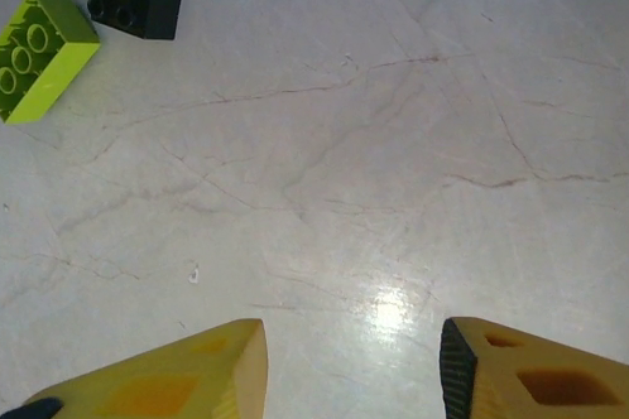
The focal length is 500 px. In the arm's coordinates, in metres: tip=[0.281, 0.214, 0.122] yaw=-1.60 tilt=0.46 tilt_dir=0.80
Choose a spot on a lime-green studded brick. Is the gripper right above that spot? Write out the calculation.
Lime-green studded brick: at (47, 42)
Spot straight below the gripper: (449, 205)
Offset right in the image ≈ -0.182 m
Offset up in the image ≈ 0.069 m
Image right, in the arm's axes = (cos(yaw), sin(yaw)) = (cos(-1.60), sin(-1.60)) = (-0.029, -1.000)
Image up, in the arm's axes = (-sin(yaw), cos(yaw)) = (1.000, -0.029)
Move = offset right * image right + offset up * image up = -0.182 * (-0.029, -1.000) + 0.069 * (1.000, -0.029) = (0.074, 0.180) m
Goal = tip + move = (0.281, 0.214) + (0.074, 0.180) = (0.355, 0.394) m
Length of the move = sqrt(0.074^2 + 0.180^2) = 0.195 m
Lined up (within 0.02 m)? 0.195 >= 0.02, so no
